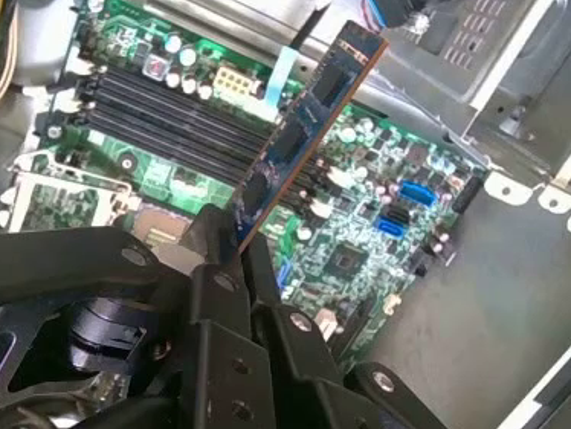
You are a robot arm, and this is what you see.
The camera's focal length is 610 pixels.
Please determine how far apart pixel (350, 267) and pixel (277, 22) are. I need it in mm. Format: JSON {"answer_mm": 153}
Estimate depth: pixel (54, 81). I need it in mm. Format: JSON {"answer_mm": 322}
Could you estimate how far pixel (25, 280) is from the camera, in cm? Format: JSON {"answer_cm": 8.5}
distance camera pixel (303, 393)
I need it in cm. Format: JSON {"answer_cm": 9.8}
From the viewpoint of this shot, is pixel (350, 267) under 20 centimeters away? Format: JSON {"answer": false}
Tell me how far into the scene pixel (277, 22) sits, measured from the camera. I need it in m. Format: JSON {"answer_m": 0.334}
